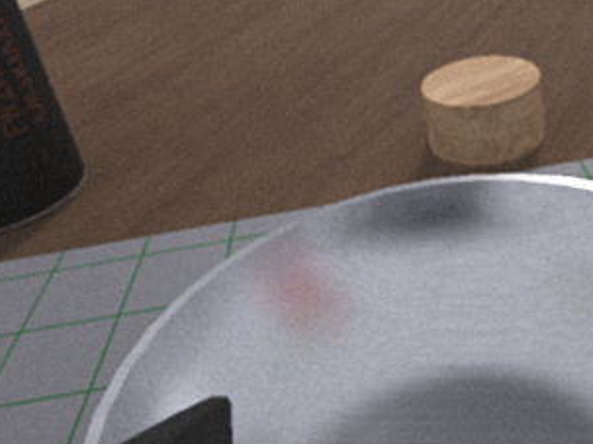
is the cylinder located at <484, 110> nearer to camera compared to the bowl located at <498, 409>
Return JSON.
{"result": false}
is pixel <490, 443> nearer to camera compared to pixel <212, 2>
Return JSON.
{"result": true}
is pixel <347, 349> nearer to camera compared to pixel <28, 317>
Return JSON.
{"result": true}
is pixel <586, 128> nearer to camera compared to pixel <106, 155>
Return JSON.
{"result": true}
